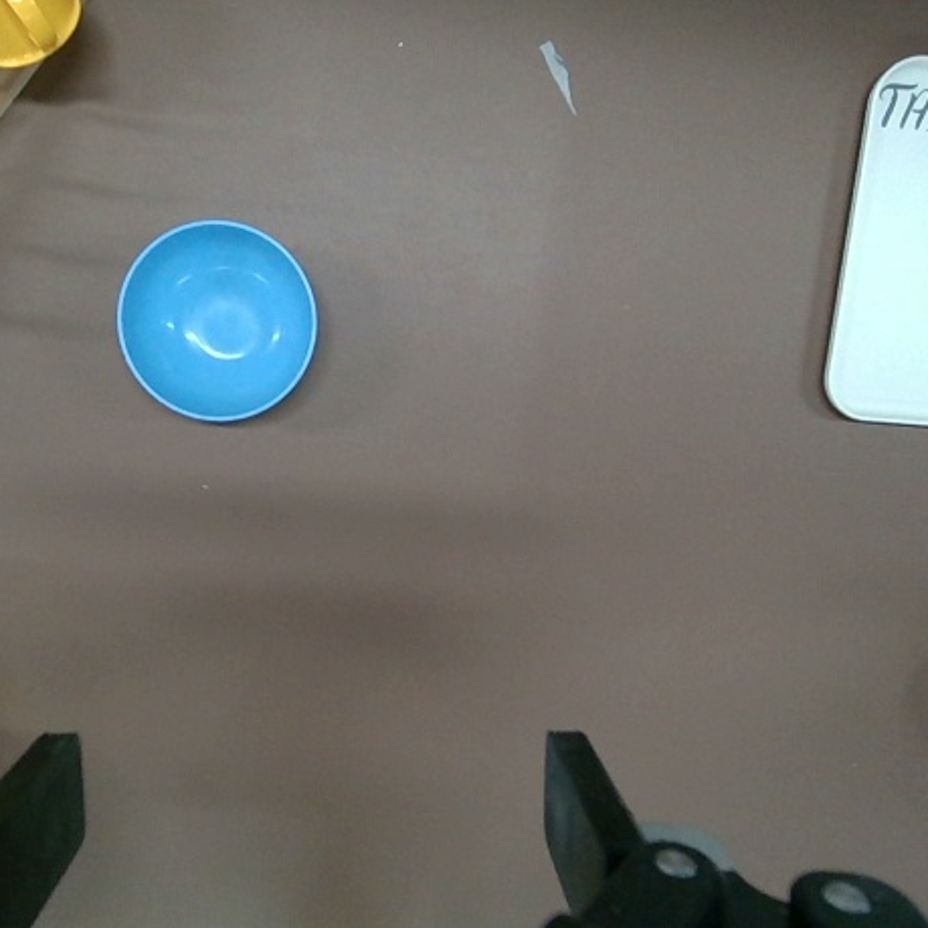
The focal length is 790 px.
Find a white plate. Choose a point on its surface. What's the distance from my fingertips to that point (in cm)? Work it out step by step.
Where the fingertips would meet: at (317, 747), depth ≈ 16.4 cm
White plate: at (918, 332), depth ≈ 59.7 cm
Ahead = object depth - fingertip depth = 59.7 - 16.4 = 43.3 cm
Right of the fingertips ≈ 43.6 cm
Down from the fingertips ≈ -15.4 cm
Total distance = √(ahead² + right² + down²) = √(43.3² + 43.6² + (-15.4)²) = 63.3 cm
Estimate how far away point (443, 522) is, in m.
0.609
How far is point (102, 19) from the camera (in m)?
0.553
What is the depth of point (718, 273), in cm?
58.9
